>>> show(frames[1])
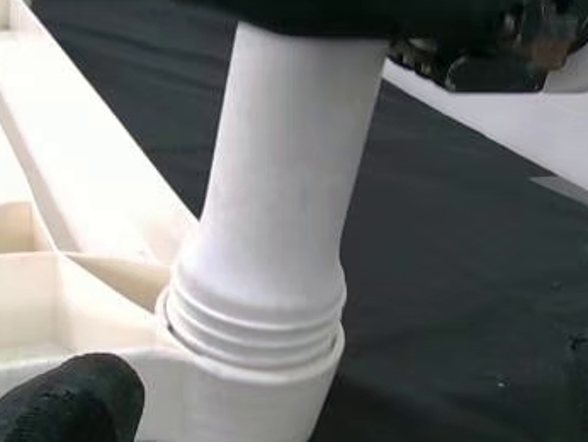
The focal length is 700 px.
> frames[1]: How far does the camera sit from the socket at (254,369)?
about 0.165 m
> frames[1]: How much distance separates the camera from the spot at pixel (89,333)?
about 0.173 m
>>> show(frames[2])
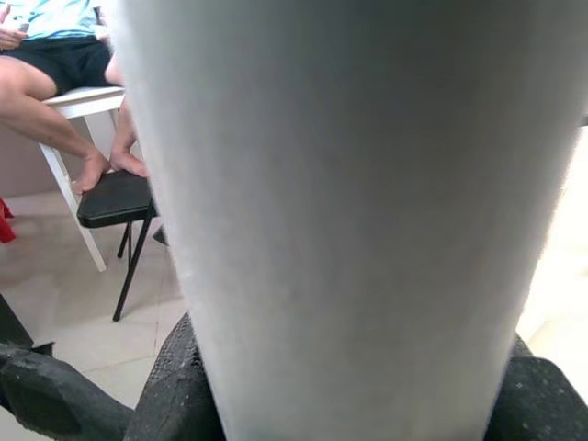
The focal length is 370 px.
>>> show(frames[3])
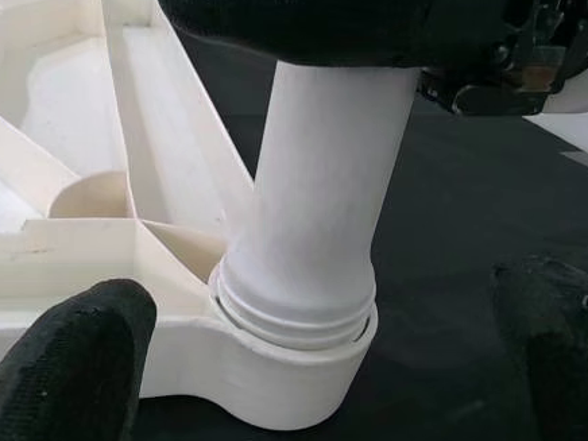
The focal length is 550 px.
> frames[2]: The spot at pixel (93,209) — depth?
about 0.911 m
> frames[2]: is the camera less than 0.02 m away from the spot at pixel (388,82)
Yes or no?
no
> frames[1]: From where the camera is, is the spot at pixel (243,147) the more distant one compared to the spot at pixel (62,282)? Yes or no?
no
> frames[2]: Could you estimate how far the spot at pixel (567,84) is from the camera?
about 0.040 m
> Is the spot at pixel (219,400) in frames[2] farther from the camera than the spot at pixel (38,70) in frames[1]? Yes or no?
no
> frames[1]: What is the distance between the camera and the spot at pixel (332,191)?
about 0.153 m
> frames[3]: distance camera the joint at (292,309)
about 0.144 m
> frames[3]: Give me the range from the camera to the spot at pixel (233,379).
about 0.153 m
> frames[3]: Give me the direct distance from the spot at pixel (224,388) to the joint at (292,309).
about 0.033 m
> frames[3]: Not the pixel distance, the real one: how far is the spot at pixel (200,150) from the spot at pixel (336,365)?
about 0.148 m
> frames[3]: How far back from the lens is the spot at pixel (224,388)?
about 0.156 m
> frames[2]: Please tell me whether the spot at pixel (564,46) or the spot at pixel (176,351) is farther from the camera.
the spot at pixel (176,351)
